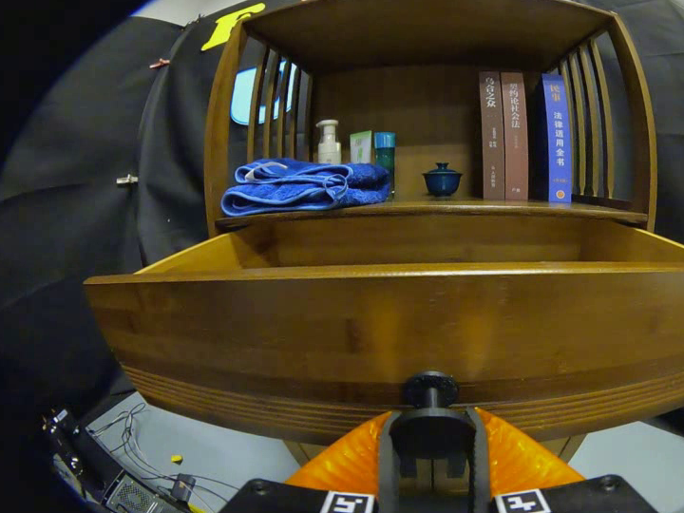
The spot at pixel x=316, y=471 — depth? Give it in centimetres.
8 centimetres
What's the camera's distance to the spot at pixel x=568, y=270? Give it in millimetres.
105 millimetres
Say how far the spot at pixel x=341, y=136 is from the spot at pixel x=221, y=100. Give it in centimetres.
35 centimetres
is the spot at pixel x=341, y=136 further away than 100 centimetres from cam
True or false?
false
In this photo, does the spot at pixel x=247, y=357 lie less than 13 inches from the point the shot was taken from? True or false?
true
